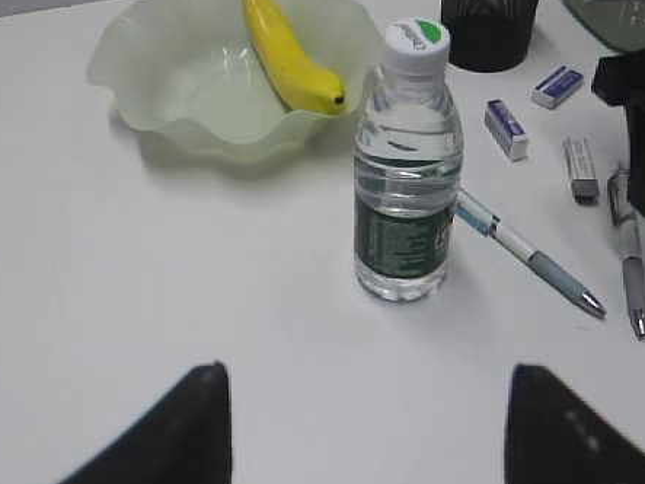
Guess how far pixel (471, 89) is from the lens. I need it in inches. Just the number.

22.6

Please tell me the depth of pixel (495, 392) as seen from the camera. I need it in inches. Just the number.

15.5

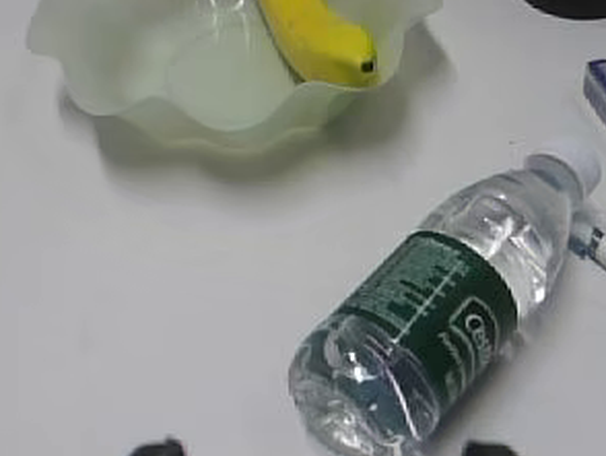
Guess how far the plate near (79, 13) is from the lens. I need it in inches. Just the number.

22.1

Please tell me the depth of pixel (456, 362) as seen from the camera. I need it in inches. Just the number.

14.9

